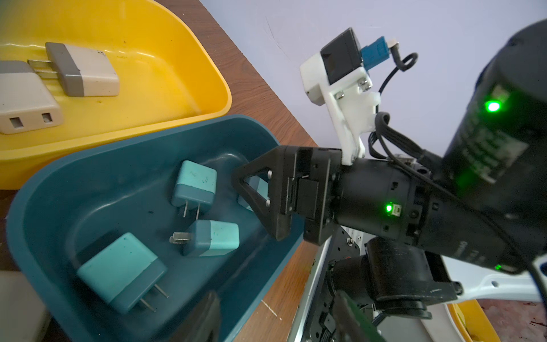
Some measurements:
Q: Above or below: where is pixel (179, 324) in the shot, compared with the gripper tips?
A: Below
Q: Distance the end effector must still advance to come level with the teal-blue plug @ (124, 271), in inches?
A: Approximately 1.6 inches
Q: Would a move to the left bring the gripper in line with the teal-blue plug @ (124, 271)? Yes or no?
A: Yes
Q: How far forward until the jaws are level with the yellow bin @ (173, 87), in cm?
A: Approximately 24.6 centimetres
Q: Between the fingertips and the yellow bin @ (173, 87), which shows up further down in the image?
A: The fingertips
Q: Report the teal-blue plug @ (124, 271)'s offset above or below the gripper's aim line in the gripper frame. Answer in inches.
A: Down: 1.2 inches
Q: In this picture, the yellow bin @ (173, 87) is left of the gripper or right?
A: Left
